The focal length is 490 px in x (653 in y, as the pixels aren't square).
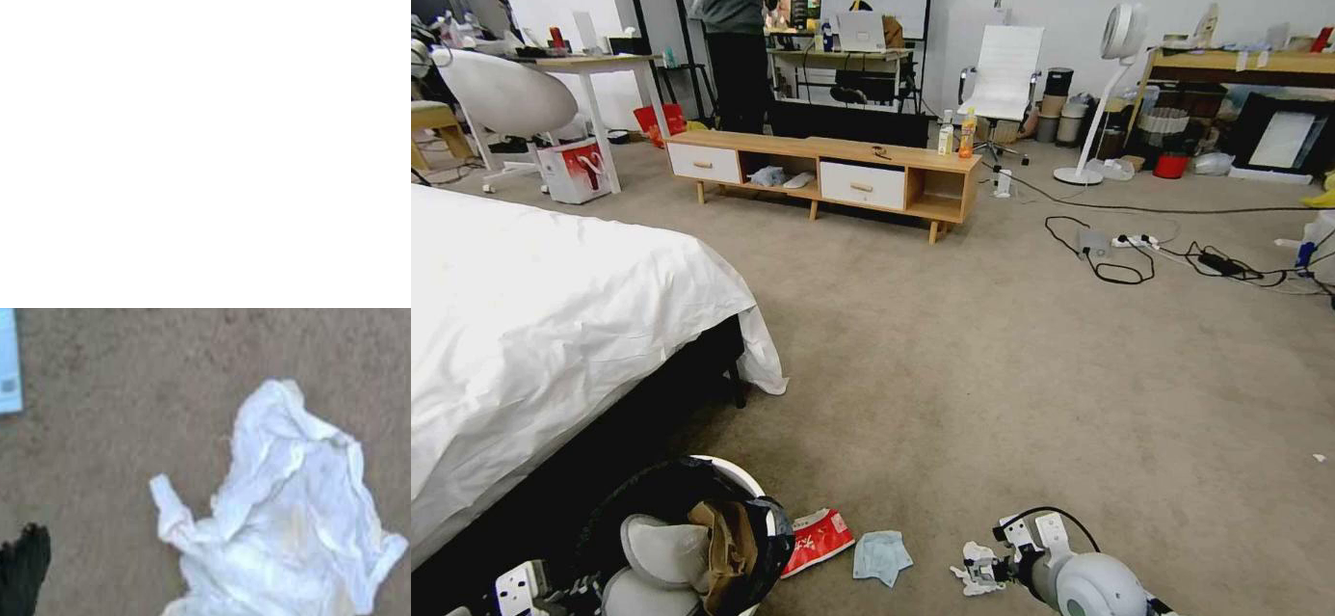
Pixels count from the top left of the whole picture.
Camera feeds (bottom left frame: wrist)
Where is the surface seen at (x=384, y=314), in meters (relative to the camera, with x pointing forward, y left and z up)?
(0.266, -0.094, 0.057)

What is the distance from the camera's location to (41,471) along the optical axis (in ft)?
0.842

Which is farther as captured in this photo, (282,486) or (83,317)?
(83,317)

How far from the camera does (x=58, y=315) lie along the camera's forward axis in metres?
0.277

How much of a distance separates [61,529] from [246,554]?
0.095 meters

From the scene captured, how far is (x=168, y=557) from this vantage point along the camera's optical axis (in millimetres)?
243

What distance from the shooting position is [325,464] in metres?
0.239

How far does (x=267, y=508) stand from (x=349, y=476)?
0.045 m

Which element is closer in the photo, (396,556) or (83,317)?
(396,556)

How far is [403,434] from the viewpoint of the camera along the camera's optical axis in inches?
9.88

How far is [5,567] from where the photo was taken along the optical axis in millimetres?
101

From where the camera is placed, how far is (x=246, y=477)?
0.779 ft

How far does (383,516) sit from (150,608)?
12.0 centimetres

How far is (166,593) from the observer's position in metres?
0.239

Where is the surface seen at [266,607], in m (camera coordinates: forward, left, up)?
(0.212, -0.027, -0.048)

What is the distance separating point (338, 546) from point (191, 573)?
0.070m

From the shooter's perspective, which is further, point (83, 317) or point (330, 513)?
point (83, 317)
